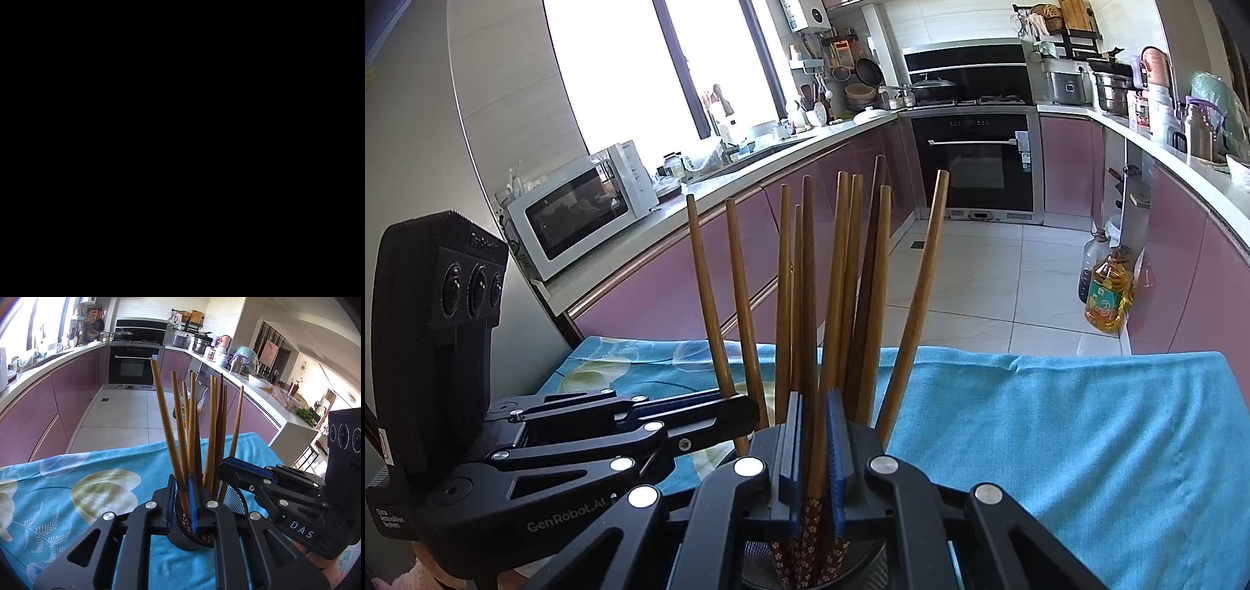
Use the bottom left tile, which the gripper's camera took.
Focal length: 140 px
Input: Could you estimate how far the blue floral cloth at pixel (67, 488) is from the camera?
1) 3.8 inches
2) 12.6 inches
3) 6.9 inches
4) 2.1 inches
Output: 3)
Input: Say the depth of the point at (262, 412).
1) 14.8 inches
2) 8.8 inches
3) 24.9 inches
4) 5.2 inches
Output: 3)
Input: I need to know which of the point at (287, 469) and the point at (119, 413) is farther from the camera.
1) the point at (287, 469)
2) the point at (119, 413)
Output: 2)
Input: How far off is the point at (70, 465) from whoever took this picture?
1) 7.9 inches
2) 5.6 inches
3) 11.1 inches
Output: 1)
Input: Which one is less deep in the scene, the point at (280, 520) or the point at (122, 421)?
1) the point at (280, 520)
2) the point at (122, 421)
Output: 1)
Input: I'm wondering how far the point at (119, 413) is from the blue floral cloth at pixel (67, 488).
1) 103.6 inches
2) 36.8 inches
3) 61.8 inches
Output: 3)
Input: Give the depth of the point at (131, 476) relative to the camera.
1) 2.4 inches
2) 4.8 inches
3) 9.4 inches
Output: 3)
